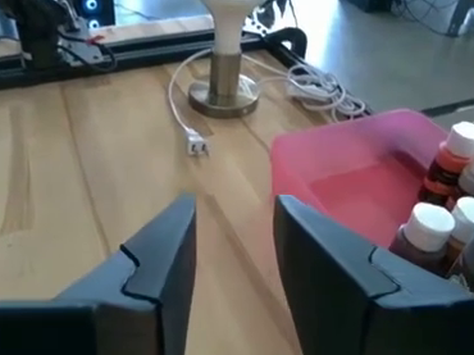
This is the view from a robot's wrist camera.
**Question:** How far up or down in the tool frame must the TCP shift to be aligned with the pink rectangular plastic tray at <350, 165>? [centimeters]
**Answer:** For the arm to point straight at the pink rectangular plastic tray at <350, 165>, its up/down shift in the gripper's frame is 13.0 cm down.

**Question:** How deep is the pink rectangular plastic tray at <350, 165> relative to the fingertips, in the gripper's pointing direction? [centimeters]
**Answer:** The forward offset of the pink rectangular plastic tray from the gripper's fingertips along the approach axis is 33.1 cm.

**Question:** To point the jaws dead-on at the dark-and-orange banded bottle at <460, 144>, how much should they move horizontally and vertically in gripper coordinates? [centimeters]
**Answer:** Aligning the claw with the dark-and-orange banded bottle at <460, 144> in the end effector's frame takes 21.7 cm right and 7.4 cm down.

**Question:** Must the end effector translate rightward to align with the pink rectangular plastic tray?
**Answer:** yes

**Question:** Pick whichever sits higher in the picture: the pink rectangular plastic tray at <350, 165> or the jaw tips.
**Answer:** The pink rectangular plastic tray at <350, 165> is higher in the picture.

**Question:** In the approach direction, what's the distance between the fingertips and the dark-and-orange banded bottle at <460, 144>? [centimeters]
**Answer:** The gripper's remaining advance to be level with the dark-and-orange banded bottle at <460, 144> is 25.0 cm.

